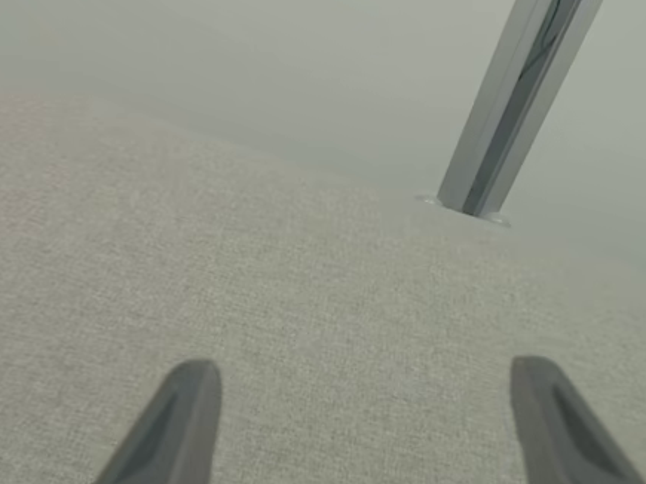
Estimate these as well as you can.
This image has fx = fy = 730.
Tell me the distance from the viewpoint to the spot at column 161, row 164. About 41.0 cm
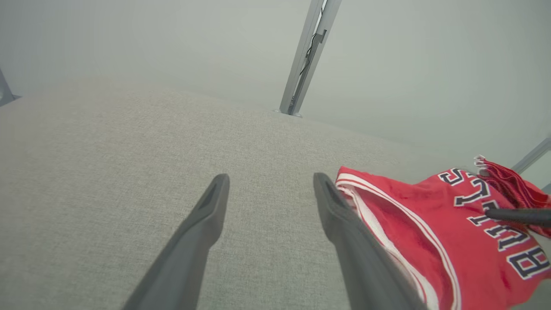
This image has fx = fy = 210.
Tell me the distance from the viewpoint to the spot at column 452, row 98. About 66.9 cm
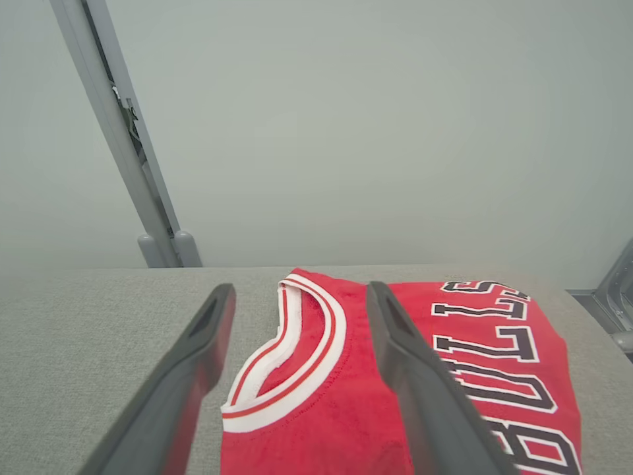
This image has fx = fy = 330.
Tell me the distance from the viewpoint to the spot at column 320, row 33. About 43.7 cm
